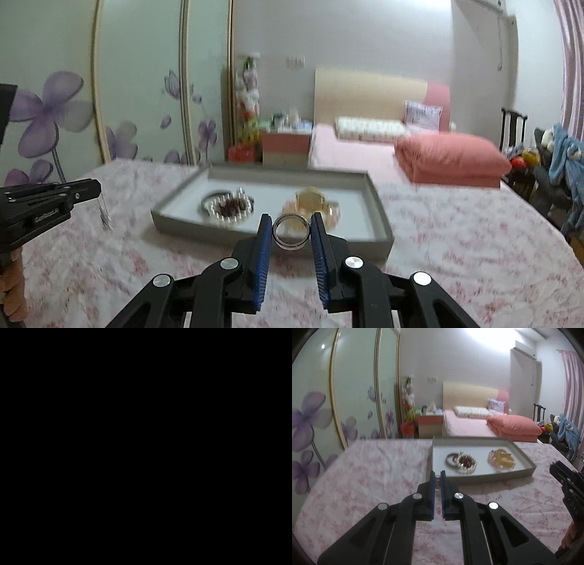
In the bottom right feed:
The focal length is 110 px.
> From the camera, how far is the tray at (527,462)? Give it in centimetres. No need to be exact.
Close to 29 centimetres.
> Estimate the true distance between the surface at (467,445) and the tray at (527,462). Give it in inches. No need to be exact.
9 inches
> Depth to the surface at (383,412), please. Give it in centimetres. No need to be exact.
About 143 centimetres from the camera.
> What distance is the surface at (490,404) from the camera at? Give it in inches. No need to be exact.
78 inches.
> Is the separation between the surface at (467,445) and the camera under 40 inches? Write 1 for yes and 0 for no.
1
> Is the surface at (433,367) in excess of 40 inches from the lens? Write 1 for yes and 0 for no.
1
